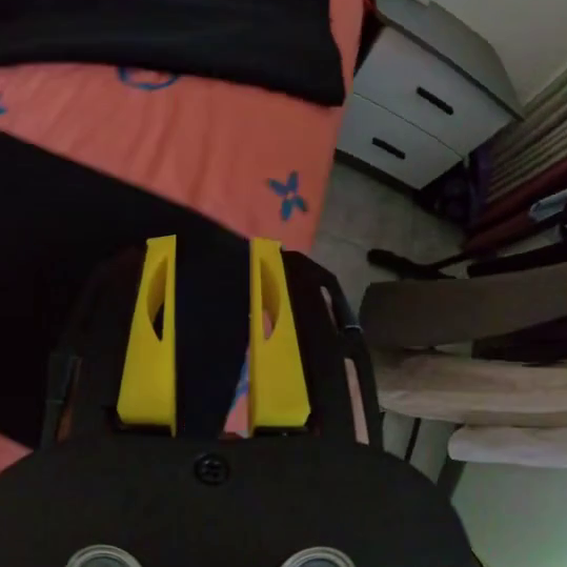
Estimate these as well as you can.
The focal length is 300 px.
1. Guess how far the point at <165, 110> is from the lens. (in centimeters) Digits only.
23.8
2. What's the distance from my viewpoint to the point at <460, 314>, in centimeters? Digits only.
54.5
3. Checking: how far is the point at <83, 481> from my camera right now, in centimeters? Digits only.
3.9
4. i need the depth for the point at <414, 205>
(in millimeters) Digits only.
1145
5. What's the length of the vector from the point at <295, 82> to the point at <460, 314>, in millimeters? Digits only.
506
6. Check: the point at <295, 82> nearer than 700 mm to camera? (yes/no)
Yes.
